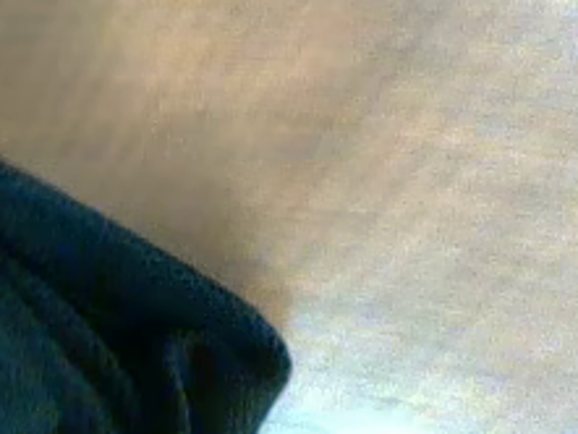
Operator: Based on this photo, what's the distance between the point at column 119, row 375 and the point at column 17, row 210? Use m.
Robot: Best guess: 0.026 m.
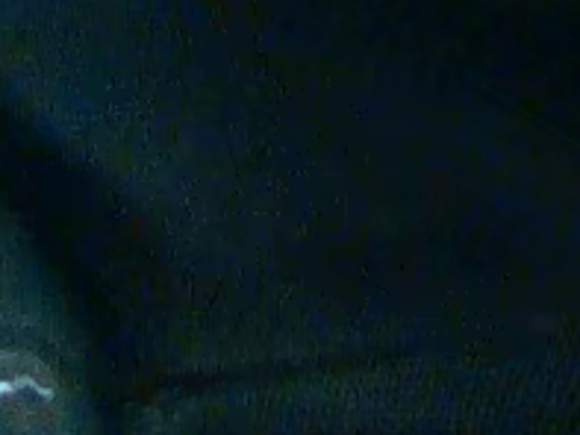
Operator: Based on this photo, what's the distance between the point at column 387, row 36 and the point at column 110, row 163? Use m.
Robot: Best guess: 0.068 m.
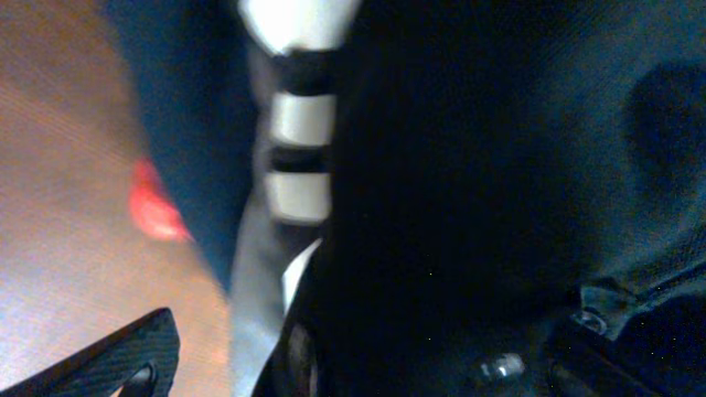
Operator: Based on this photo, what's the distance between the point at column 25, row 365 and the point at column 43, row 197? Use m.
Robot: Best guess: 0.098 m.
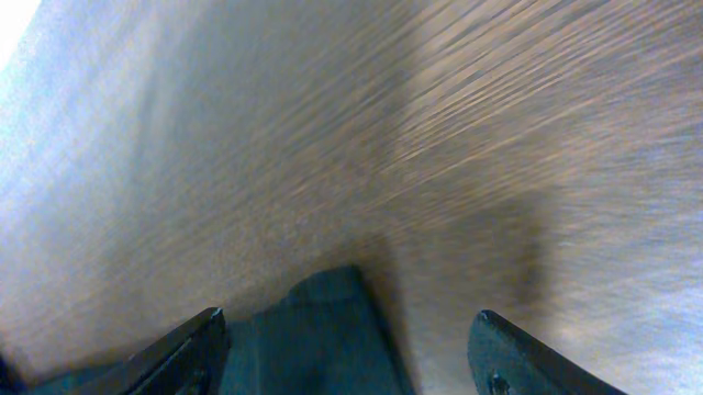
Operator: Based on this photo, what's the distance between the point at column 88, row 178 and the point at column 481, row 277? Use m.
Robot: Best guess: 0.254 m.
